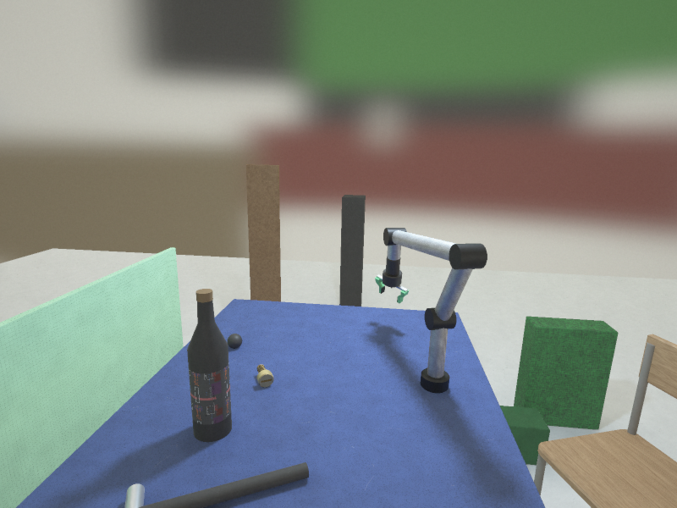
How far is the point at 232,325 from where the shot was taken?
1339 mm

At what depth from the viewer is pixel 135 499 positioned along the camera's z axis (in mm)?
638

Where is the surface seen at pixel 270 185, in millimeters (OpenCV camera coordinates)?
(-457, -457, 2731)

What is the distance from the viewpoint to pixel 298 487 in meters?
0.70

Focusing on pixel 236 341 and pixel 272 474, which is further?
pixel 236 341

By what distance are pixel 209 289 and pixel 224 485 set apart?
33.4 cm

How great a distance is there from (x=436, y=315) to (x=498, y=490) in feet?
1.19

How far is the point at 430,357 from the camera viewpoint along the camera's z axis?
0.98 metres

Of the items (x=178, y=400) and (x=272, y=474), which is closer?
(x=272, y=474)

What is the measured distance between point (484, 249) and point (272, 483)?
58.3 centimetres

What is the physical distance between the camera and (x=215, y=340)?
77.2 centimetres

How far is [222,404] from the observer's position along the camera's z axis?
798mm

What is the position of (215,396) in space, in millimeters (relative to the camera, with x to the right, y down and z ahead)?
(-237, 275, 785)

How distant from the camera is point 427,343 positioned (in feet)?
4.08

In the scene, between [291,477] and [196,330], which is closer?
[291,477]

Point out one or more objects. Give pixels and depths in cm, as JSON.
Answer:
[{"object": "bottle", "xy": [209, 374], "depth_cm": 76.9}, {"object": "bolt", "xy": [264, 377], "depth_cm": 98.3}]

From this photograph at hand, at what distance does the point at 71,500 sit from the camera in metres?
0.66

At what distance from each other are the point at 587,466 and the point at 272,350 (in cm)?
111.7
